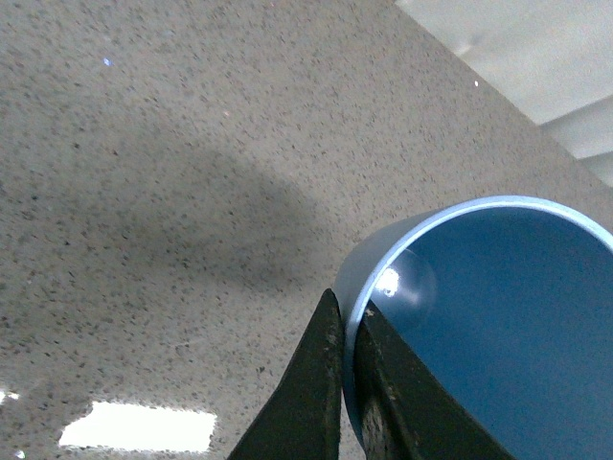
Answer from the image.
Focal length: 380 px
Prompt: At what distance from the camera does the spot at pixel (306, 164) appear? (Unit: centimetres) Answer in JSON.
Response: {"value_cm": 28.3}

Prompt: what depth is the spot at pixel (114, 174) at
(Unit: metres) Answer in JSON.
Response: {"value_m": 0.211}

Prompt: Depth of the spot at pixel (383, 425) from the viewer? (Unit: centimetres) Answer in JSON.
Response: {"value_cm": 6.8}

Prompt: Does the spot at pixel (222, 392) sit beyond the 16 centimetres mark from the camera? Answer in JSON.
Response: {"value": true}

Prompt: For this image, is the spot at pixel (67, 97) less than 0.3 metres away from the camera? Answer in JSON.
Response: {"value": true}

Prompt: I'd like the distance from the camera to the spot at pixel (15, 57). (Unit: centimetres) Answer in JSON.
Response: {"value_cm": 19.5}

